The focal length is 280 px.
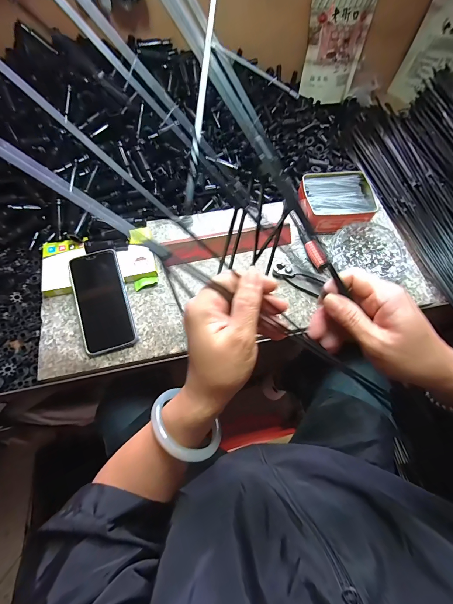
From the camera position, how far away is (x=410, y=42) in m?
0.670

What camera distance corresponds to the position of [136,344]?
0.425 meters

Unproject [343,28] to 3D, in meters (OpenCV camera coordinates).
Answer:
(0.243, -0.567, 0.579)

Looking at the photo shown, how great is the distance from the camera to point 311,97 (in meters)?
0.663

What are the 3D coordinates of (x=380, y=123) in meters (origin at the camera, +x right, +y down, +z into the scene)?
(0.352, -0.406, 0.637)

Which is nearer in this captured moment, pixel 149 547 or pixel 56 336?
pixel 149 547

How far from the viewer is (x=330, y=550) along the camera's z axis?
221 millimetres

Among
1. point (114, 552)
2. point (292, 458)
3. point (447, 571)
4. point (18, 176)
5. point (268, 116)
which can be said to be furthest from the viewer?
point (268, 116)

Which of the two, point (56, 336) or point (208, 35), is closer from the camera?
point (208, 35)

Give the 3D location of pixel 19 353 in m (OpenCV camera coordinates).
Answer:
(-0.320, 0.079, 0.432)

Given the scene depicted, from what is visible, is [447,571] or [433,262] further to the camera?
[433,262]

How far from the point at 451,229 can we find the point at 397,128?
27.3cm

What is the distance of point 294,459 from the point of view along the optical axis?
39.4 cm

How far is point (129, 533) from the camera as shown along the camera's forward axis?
23.9 centimetres

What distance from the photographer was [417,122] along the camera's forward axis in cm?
62.5

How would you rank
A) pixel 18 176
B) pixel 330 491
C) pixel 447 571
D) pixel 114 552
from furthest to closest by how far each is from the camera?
pixel 18 176 → pixel 330 491 → pixel 114 552 → pixel 447 571

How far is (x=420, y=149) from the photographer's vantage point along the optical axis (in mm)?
602

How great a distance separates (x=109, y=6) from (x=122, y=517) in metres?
0.760

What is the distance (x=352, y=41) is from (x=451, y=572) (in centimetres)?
86.6

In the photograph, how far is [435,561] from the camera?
0.686ft

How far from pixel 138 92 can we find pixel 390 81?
0.666m

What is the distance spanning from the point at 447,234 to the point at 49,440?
131.9 centimetres

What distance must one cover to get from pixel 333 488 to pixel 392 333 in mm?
203
